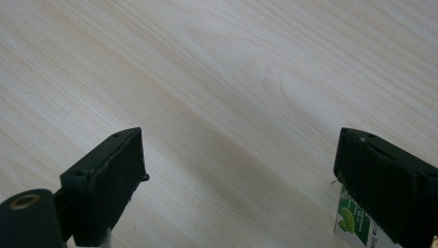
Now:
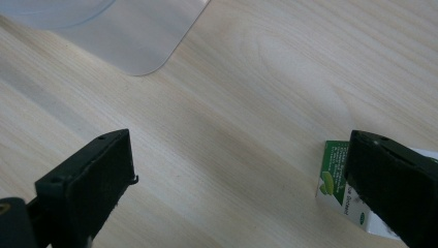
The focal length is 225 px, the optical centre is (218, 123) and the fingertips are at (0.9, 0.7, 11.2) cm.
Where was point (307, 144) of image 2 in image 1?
[325, 179]
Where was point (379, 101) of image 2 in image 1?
[393, 140]
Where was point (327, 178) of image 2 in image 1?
[347, 214]
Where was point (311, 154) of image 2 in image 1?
[329, 189]
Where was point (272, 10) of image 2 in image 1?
[294, 50]
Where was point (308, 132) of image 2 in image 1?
[326, 168]
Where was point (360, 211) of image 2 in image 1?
out of view
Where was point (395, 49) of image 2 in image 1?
[407, 91]
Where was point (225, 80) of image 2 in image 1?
[248, 113]
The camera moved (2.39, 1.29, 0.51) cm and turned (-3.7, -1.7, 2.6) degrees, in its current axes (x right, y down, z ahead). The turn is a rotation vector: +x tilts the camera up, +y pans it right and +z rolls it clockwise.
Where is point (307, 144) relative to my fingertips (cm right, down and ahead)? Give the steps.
Match in image 1: (325, 179)
Lens distortion: small
Corrected for the turn = (325, 179) rotated by (3.7, 1.7, -2.6) degrees = (334, 159)
Shift in x = 334 - 307 = 27 px
Pixels from centre = 334 - 218 = 116 px
Depth = (focal length * move right - pixels from centre * move ahead) / shift = (225 * 2.39 - 116 * 0.51) / 27 = (537.75 - 59.16) / 27 = 478.59 / 27 = 17.7 cm
Right of the camera = (x - centre x) * depth / focal length = (307 - 218) * 17.7 / 225 = 7.0 cm
Down from the camera = (y - centre y) * depth / focal length = (144 - 123) * 17.7 / 225 = 1.7 cm
Offset = (right, down, depth) - fingertips = (7.0, 1.7, 17.7) - (0.9, 0.7, 11.2) = (6.1, 1.0, 6.5) cm
If I closed now, would that point be between the fingertips? no
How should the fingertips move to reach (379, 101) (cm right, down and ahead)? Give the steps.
Match in image 1: (393, 140)
Lens distortion: small
Corrected for the turn = (393, 140) rotated by (3.7, 1.7, -2.6) degrees = (404, 117)
Shift in x = 404 - 379 = 25 px
Pixels from centre = 404 - 218 = 186 px
Depth = (focal length * move right - pixels from centre * move ahead) / shift = (225 * 2.39 - 186 * 0.51) / 25 = (537.75 - 94.86) / 25 = 442.89 / 25 = 17.7 cm
Right of the camera = (x - centre x) * depth / focal length = (379 - 218) * 17.7 / 225 = 12.7 cm
Down from the camera = (y - centre y) * depth / focal length = (101 - 123) * 17.7 / 225 = -1.7 cm
Offset = (right, down, depth) - fingertips = (12.7, -1.7, 17.7) - (0.9, 0.7, 11.2) = (11.8, -2.4, 6.5) cm
If I closed now, would that point be between the fingertips? no
